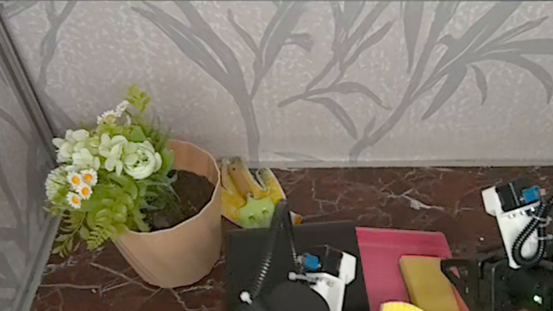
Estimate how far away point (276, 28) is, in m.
1.035
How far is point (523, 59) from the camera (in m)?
1.097
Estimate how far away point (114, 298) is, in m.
1.039
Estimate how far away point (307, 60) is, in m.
1.088
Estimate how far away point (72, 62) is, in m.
1.082
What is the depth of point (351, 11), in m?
1.017
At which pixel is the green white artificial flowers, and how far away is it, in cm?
(105, 175), 81.3 cm
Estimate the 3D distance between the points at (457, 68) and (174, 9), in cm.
49.9
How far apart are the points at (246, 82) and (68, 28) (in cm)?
30.8
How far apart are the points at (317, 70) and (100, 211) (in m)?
0.490
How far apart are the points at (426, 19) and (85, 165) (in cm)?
59.2
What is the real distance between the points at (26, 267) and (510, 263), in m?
0.894
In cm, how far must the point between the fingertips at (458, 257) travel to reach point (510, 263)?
10.5
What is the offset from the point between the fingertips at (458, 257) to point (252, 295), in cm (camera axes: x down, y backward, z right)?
2.1, 21.2, -22.5
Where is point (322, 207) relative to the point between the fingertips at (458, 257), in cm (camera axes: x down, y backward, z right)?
-6.8, -41.5, -17.2
